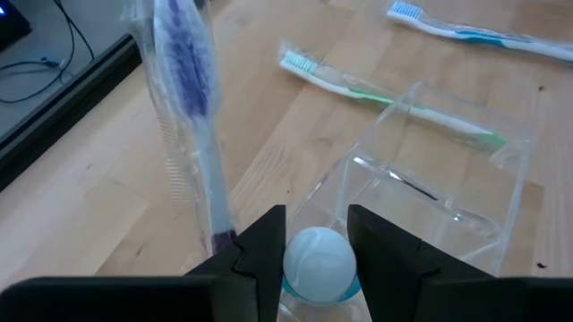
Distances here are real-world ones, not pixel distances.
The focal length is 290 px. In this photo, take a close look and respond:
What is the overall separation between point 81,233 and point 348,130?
0.206m

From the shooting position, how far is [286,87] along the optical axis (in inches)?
9.91

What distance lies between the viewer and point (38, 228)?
0.664 feet

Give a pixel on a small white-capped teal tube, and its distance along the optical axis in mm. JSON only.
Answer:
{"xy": [321, 262], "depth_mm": 81}

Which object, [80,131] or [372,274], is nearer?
[372,274]

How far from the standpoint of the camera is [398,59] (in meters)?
0.259

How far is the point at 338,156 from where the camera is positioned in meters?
0.215

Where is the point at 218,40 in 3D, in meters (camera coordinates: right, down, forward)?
(-0.070, -0.123, 0.288)

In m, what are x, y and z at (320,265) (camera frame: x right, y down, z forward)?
(0.009, 0.028, 0.081)

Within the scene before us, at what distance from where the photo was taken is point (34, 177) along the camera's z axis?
0.223 metres

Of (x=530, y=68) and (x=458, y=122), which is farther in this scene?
(x=530, y=68)

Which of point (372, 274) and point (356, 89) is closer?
point (372, 274)

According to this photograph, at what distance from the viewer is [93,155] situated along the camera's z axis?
0.755 feet

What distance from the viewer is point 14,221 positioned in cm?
20.6

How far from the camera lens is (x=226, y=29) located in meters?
0.297

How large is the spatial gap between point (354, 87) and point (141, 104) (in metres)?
0.185

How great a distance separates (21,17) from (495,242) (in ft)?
7.983

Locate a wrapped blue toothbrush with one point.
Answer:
[183,81]

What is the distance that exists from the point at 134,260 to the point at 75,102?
0.493 feet
